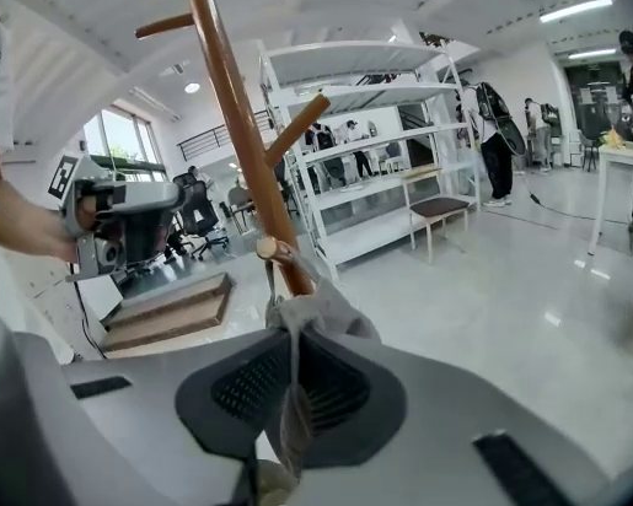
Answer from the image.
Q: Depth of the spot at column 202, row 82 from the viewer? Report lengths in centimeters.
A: Roughly 414.3 cm.
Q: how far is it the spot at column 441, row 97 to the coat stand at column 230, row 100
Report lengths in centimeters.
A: Around 285.6 cm.
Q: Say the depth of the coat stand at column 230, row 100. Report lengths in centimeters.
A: The camera is 13.6 cm from the coat stand at column 230, row 100.
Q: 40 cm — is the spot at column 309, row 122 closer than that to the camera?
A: Yes
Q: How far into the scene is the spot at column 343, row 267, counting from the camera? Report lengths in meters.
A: Roughly 1.714 m from the viewpoint.
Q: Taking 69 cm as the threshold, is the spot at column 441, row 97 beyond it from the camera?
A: Yes
